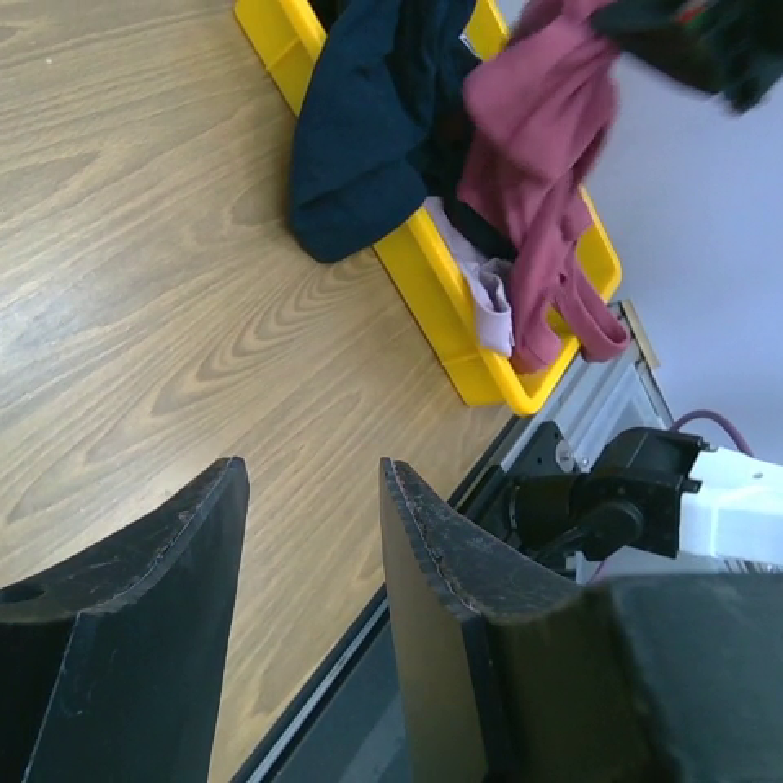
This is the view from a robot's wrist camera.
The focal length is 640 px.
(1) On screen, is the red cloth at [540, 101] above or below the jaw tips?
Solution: above
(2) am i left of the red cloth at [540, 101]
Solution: yes
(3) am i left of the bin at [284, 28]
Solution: no
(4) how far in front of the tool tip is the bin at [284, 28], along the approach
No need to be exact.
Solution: 36 cm
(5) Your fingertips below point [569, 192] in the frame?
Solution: yes
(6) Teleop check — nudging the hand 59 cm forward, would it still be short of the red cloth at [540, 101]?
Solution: no
